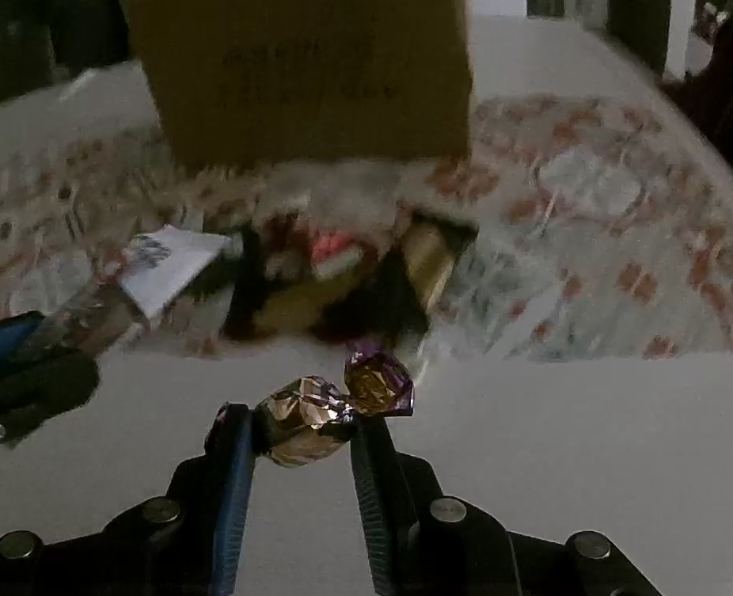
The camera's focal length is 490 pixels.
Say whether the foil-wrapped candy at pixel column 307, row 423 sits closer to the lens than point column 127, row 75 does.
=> Yes
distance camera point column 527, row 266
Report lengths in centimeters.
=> 25.1 centimeters
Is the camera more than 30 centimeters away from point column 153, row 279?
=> No
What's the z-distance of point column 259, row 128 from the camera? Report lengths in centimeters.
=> 32.8 centimeters
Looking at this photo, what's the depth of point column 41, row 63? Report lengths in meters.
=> 0.683 meters
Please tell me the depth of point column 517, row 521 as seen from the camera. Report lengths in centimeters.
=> 16.1 centimeters
